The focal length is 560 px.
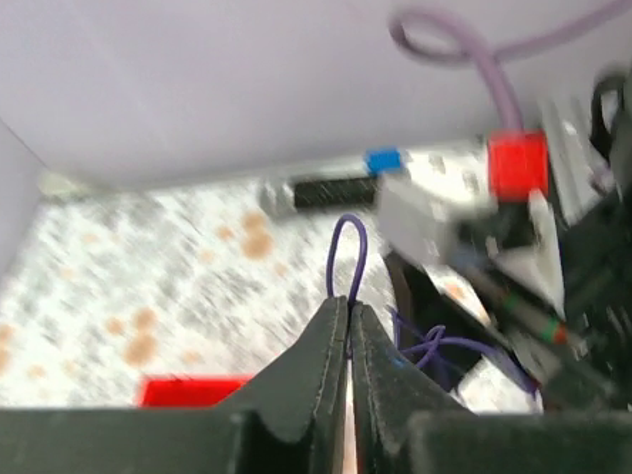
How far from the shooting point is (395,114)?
71.0cm

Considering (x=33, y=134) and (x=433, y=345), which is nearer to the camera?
(x=433, y=345)

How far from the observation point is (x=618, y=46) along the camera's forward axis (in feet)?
1.993

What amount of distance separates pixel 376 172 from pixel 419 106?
10.7 centimetres

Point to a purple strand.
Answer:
(349,248)

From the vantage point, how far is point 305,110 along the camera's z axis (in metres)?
0.717

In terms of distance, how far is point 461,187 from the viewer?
19.0 cm

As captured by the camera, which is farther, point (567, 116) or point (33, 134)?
point (33, 134)

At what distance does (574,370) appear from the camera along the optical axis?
18.8 cm

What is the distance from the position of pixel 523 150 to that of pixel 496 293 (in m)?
0.074

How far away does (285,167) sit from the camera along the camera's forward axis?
791 mm

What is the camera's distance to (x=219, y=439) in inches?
1.30

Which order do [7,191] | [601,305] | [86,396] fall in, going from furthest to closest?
[7,191] > [86,396] > [601,305]

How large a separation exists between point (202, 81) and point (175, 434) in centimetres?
70.9

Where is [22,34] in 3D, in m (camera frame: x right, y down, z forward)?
(-0.348, -0.240, 0.686)

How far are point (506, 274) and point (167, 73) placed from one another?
584mm

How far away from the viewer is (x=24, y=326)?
728 millimetres

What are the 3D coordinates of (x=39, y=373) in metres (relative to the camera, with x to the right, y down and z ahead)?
(-0.327, 0.162, 0.677)
